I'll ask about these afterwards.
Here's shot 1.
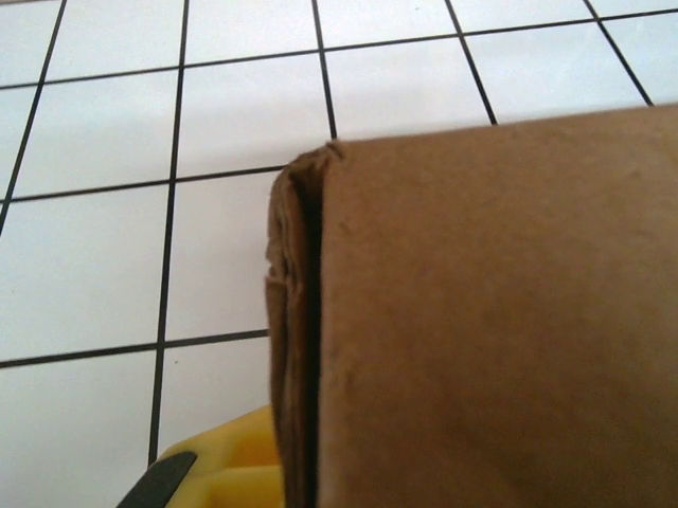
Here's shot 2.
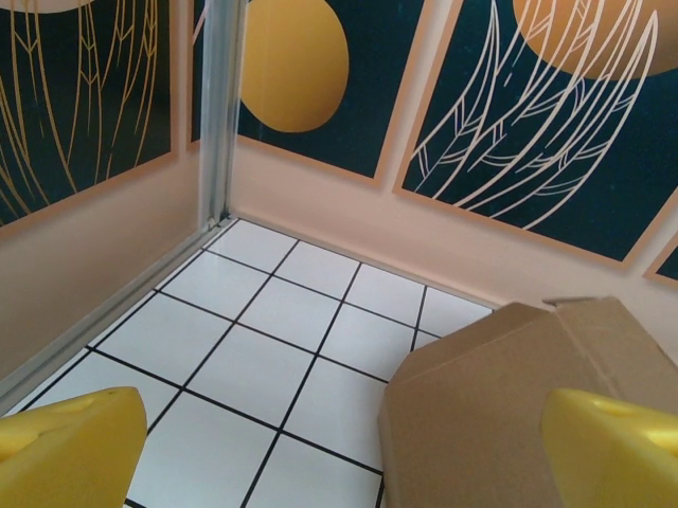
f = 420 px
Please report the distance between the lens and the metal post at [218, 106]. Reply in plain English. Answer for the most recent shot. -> Roughly 57.9 cm from the viewpoint.
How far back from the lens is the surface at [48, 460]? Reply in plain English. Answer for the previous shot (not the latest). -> I'd estimate 18.4 cm.
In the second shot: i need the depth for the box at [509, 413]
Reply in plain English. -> It's roughly 26.8 cm from the lens.
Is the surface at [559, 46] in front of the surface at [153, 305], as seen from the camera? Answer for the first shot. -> No
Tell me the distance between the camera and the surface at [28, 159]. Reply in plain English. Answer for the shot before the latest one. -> Looks like 26.2 cm.
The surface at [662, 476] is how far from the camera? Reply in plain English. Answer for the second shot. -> 6.2 cm, roughly.
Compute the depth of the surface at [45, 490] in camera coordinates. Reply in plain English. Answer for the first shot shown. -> I'd estimate 17.9 cm.
